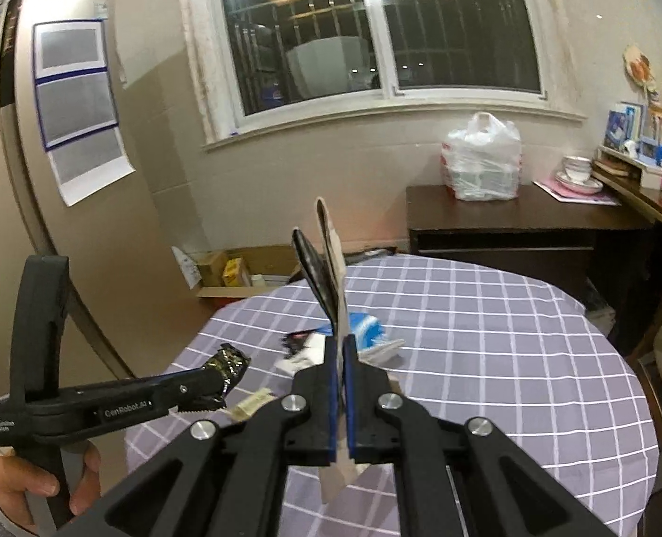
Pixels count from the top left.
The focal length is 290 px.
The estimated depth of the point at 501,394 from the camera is 8.9 inches.
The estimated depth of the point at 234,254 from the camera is 54.5 inches.
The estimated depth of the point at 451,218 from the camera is 28.1 inches.
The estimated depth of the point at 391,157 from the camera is 39.4 inches.
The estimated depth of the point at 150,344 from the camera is 32.6 inches.
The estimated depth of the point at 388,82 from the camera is 36.4 inches.
